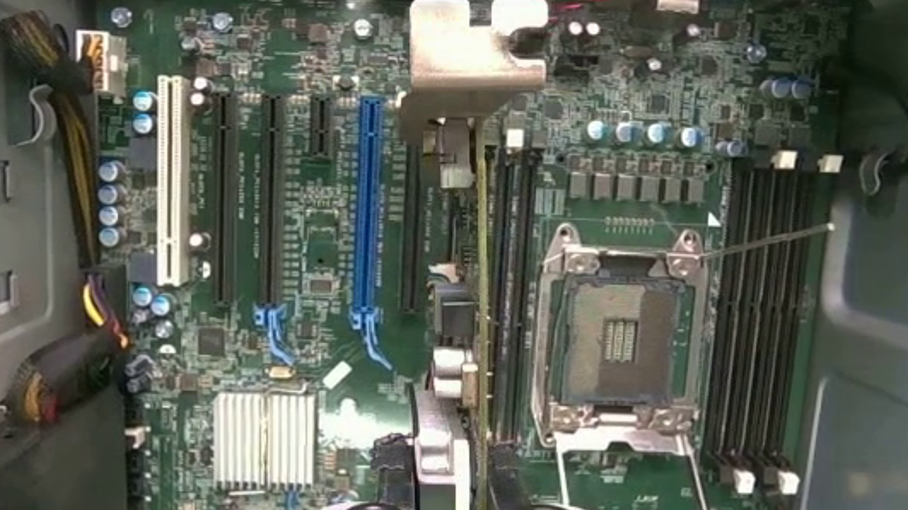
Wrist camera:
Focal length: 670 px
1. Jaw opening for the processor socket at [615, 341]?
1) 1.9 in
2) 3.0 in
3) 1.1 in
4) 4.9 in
2
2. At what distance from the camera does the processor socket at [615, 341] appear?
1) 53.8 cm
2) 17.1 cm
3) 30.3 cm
3
